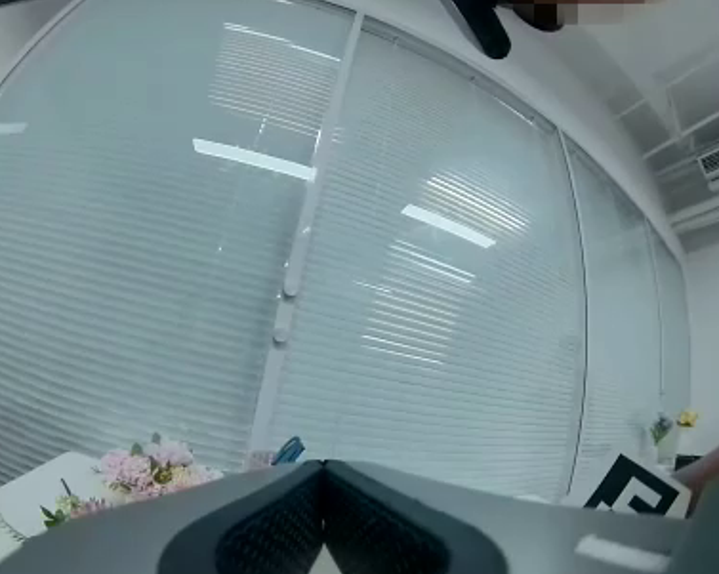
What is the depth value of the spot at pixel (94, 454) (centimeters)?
36.5 cm

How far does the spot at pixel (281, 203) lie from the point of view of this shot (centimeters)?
64.5 cm

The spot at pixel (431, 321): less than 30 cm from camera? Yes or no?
no

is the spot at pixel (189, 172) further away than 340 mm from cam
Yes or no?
yes

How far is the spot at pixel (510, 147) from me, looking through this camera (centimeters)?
108.6 cm

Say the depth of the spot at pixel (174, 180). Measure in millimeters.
563 mm

